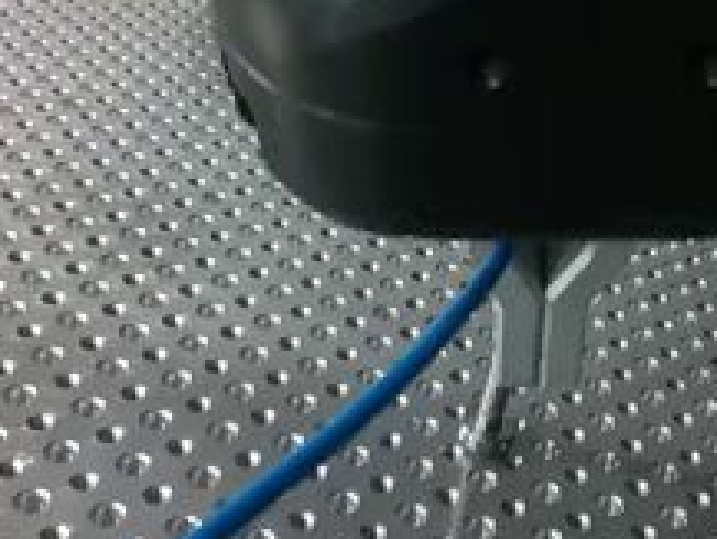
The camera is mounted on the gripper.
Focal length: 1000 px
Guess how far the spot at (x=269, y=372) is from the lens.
~33.3 centimetres
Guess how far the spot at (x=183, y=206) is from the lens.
~42.1 centimetres
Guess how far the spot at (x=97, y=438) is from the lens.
~29.8 centimetres
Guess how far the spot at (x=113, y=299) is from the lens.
~35.6 centimetres
